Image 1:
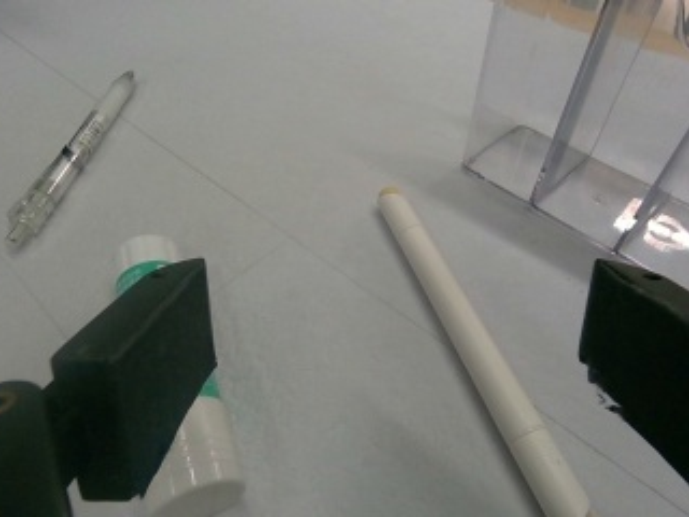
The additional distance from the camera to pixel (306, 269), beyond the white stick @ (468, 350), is four centimetres.
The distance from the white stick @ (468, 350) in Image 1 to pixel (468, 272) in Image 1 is four centimetres.
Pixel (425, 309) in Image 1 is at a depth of eighteen centimetres.
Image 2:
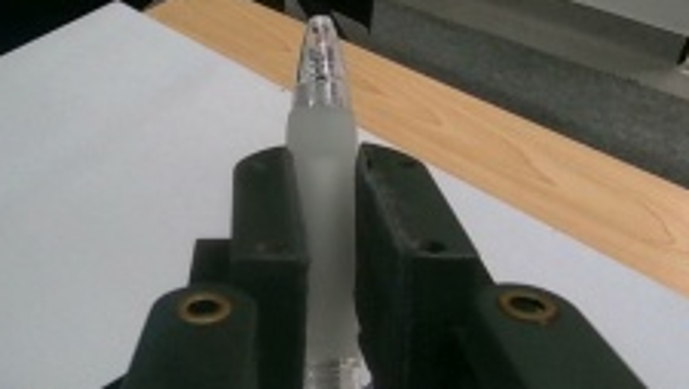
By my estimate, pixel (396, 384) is eight centimetres from the camera.
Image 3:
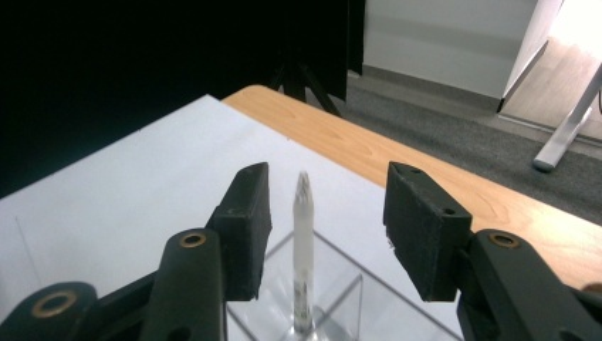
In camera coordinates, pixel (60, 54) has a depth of sixty-nine centimetres.
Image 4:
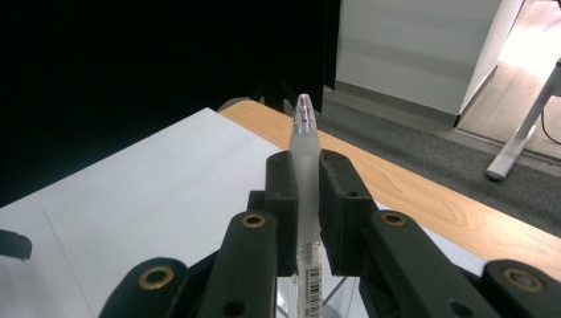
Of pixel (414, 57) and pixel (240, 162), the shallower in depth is pixel (240, 162).
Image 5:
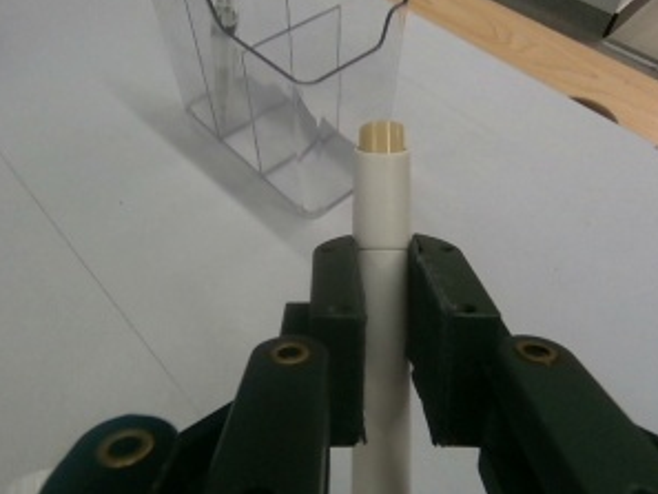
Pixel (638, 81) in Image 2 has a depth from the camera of one hundred fifty-seven centimetres.
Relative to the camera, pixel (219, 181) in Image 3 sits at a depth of thirty-six centimetres.
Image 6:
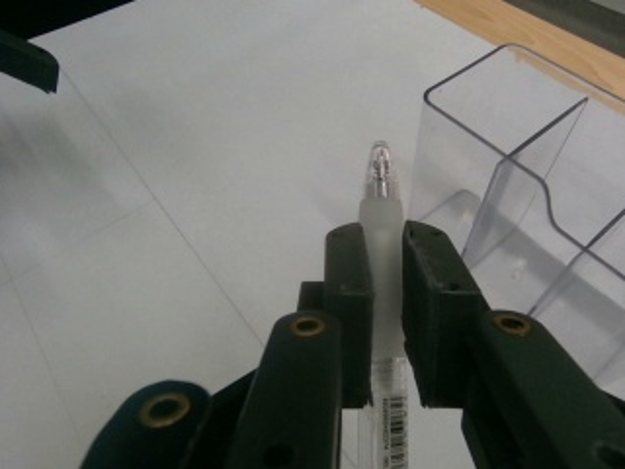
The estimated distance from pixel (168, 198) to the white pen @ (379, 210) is twenty-two centimetres.
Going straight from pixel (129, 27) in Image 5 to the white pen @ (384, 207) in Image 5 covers thirty-five centimetres.
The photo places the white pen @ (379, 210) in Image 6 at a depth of nine centimetres.
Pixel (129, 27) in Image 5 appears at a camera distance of thirty-six centimetres.
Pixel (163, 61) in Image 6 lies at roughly thirty-seven centimetres from the camera.
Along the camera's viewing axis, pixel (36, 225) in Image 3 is thirty-four centimetres out.
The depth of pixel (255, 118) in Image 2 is forty-three centimetres.
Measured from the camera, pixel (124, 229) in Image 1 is twenty-two centimetres away.
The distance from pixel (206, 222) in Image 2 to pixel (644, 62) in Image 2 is one hundred fifty-one centimetres.
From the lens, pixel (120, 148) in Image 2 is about forty-one centimetres away.
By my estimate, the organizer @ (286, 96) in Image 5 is twenty centimetres from the camera.
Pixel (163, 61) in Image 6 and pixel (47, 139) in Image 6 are eleven centimetres apart.
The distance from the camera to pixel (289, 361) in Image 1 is seventeen centimetres.
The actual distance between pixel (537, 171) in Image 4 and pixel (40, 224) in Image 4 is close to one hundred sixty-nine centimetres.
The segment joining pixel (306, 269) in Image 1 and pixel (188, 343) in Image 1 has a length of eleven centimetres.
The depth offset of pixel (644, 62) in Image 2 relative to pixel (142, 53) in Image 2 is one hundred fourteen centimetres.
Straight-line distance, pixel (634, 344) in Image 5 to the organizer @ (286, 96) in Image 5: nineteen centimetres.
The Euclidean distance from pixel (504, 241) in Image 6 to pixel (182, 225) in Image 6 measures nineteen centimetres.
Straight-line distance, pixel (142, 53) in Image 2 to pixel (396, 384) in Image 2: forty-five centimetres.
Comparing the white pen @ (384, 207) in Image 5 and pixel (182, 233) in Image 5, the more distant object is pixel (182, 233) in Image 5.
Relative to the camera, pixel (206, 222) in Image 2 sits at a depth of thirty-seven centimetres.
